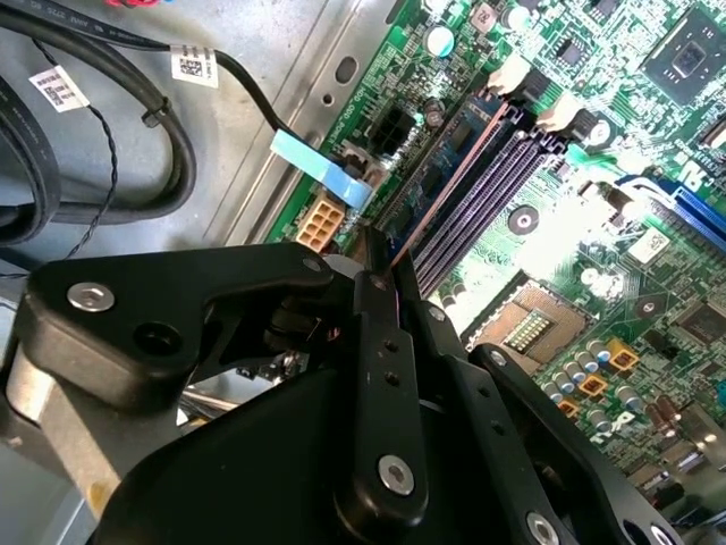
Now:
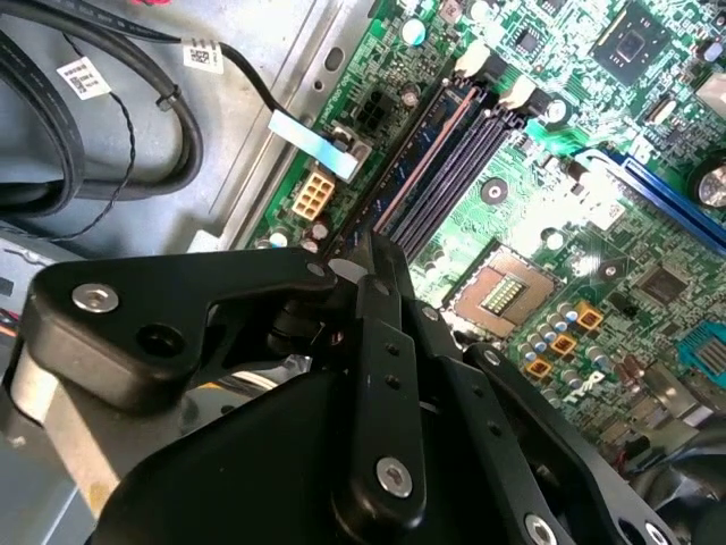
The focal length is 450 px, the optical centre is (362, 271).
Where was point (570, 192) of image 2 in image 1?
[608, 222]
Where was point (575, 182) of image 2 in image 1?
[615, 211]
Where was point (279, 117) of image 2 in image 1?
[282, 136]
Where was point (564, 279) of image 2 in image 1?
[596, 316]
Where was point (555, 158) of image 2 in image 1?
[594, 185]
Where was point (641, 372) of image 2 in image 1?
[677, 416]
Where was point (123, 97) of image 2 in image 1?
[103, 111]
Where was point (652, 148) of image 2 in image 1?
[705, 174]
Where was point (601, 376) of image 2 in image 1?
[631, 416]
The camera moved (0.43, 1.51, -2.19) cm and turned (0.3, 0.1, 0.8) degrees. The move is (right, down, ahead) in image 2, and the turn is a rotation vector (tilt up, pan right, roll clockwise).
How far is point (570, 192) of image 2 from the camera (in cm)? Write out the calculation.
Same point in image 1: (608, 222)
Lens distortion: small
With the camera's turn undone = (608, 222) rotated by (-0.3, -0.1, -0.8) degrees = (606, 221)
Parallax in x = 606 − 570 = 36 px
Pixels from centre = 606 − 362 = 244 px
Depth = (focal length × move right − pixels from centre × move ahead) / parallax = (450 × 0.43 − 244 × (-2.19)) / 36 = (193.5 − (-534.36)) / 36 = 727.86 / 36 = 20.2 cm
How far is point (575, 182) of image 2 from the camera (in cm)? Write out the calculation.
Same point in image 1: (615, 211)
Lens distortion: small
With the camera's turn undone = (615, 211) rotated by (-0.3, -0.1, -0.8) degrees = (613, 210)
Parallax in x = 613 − 575 = 38 px
Pixels from centre = 613 − 362 = 251 px
Depth = (focal length × move right − pixels from centre × move ahead) / parallax = (450 × 0.43 − 251 × (-2.19)) / 38 = (193.5 − (-549.69)) / 38 = 743.19 / 38 = 19.6 cm
